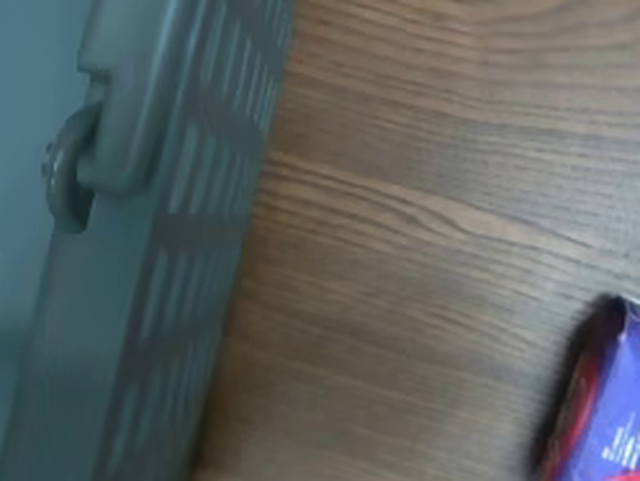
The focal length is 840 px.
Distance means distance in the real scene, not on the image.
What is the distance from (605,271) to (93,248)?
0.31 m

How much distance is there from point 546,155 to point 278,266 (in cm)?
14.3

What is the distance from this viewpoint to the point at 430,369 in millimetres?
409

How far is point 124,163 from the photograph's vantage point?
139mm

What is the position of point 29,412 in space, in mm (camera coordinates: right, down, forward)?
(-48, 29, 147)

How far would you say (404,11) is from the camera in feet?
1.36

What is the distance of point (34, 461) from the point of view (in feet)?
0.48

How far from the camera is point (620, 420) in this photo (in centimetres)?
34.1

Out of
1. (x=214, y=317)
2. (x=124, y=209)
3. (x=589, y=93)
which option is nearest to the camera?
(x=124, y=209)

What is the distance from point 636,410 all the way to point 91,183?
10.82 inches

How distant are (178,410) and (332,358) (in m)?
0.11

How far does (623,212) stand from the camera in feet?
1.30

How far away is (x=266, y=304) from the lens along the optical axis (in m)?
0.42

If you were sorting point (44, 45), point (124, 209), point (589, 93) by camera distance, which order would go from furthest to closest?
point (44, 45) → point (589, 93) → point (124, 209)

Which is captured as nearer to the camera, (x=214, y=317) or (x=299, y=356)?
(x=214, y=317)

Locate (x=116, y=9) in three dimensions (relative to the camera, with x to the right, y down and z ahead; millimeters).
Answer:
(-32, -37, 138)

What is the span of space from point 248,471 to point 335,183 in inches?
5.88

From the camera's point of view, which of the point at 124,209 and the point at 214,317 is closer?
the point at 124,209

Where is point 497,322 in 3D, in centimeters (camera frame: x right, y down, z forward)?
(8.8, 4.0, 40.4)

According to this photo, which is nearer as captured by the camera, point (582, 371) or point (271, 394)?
point (582, 371)

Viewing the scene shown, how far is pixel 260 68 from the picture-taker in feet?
1.07

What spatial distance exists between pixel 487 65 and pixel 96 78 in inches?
11.65

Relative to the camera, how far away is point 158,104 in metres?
0.14
